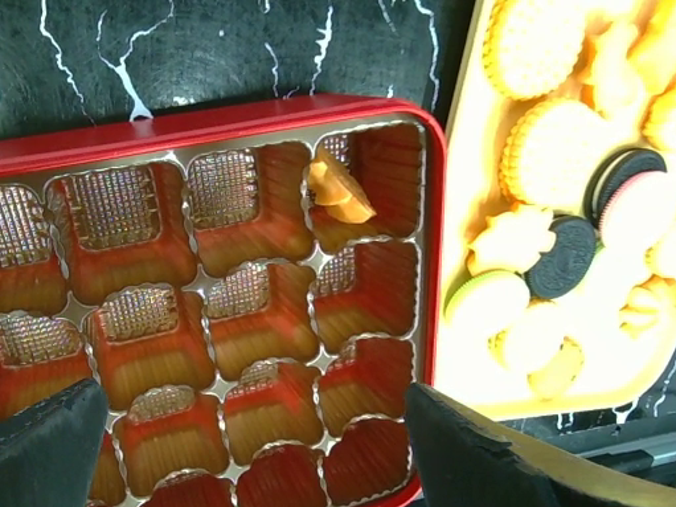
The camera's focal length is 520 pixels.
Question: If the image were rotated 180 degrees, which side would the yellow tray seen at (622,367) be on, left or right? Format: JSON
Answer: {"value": "left"}

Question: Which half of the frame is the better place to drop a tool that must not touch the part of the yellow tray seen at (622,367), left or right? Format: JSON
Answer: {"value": "left"}

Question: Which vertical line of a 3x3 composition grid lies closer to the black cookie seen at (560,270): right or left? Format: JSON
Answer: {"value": "right"}

